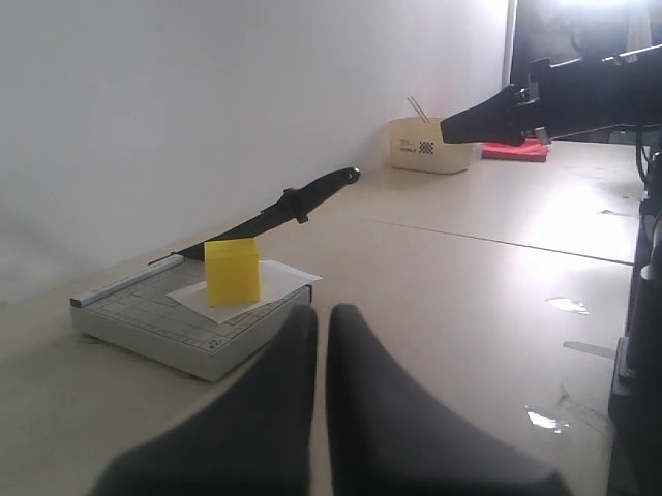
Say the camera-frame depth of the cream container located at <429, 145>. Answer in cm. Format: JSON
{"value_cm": 140.2}
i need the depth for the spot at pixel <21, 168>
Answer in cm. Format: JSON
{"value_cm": 65.8}
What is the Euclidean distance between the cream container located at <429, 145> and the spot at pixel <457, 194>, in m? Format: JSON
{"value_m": 0.287}
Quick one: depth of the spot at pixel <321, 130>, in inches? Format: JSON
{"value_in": 48.3}
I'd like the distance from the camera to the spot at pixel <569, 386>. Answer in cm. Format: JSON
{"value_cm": 48.7}
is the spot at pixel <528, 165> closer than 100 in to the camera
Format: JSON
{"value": true}
